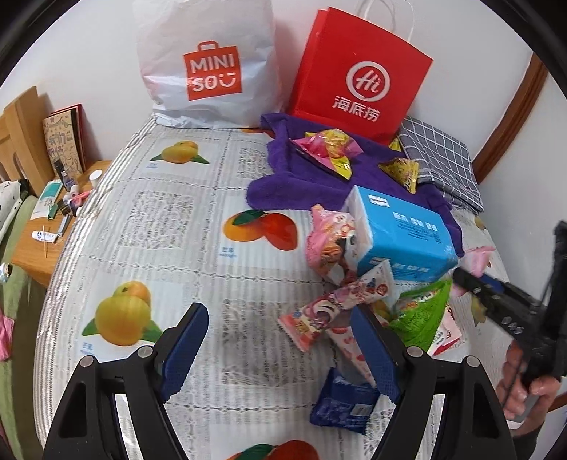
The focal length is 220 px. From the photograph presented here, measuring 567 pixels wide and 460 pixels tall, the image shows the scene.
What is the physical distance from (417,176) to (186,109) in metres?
0.453

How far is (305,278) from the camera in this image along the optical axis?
221 mm

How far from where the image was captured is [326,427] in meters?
0.130

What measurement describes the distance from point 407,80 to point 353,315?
1.455 feet

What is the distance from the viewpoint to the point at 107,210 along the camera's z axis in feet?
0.680

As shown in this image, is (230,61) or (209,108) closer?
(230,61)

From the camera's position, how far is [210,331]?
165 mm

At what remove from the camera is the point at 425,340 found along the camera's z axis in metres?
0.159

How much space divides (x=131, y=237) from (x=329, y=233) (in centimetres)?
20.1

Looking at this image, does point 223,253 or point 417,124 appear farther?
point 417,124

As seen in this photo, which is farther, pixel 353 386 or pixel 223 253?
pixel 223 253

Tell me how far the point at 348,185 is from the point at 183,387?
1.102 feet

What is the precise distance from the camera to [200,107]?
31.7 centimetres

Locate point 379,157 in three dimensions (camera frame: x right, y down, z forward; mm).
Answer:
(204, -158, 429)

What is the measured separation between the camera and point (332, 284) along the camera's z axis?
0.733 feet

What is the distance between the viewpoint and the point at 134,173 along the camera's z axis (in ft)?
0.822

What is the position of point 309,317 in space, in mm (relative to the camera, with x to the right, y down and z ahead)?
(22, 75, 181)

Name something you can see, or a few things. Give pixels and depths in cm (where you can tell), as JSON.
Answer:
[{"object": "long pink strawberry packet", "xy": [330, 307], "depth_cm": 18.4}, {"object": "dark blue packet", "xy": [341, 402], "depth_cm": 13.2}, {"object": "wooden nightstand", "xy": [36, 256]}, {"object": "purple towel", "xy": [302, 169], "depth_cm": 33.1}, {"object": "green packet", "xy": [422, 315], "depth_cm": 16.4}, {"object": "blue tissue box", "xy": [403, 234], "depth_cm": 21.5}]
